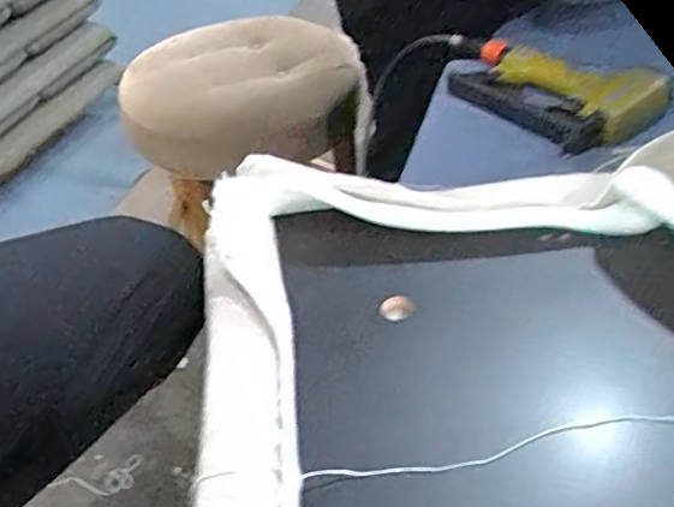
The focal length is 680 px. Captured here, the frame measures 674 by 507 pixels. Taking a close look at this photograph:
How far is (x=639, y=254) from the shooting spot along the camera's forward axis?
447 mm

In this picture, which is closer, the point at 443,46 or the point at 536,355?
the point at 536,355

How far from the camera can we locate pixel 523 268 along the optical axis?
463mm

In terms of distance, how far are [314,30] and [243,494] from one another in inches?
41.76

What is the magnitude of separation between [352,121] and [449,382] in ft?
2.109

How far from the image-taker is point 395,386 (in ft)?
1.708

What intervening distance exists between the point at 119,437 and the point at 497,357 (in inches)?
40.46

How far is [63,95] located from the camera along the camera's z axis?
2.061m

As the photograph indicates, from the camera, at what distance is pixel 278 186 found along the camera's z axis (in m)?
0.489

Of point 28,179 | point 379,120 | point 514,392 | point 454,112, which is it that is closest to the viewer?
point 514,392

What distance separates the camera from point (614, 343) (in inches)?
18.58

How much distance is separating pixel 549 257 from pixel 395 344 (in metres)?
0.128

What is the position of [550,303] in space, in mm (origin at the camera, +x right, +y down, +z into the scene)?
(148, 34, 472)

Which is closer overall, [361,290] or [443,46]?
[361,290]

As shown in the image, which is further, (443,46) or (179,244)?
(443,46)

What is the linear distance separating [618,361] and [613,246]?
0.275 feet

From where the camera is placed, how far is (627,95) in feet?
2.078

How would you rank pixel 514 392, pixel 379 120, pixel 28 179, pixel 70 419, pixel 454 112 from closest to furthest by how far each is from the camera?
pixel 70 419
pixel 514 392
pixel 454 112
pixel 379 120
pixel 28 179

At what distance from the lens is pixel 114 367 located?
1.521 feet

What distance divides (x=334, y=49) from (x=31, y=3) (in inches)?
45.53

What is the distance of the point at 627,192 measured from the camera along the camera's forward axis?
1.528ft

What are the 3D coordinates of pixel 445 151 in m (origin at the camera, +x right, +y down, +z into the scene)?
(0.126, -0.118, 0.797)

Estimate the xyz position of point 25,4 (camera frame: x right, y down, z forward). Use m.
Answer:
(-0.859, -0.688, 1.896)
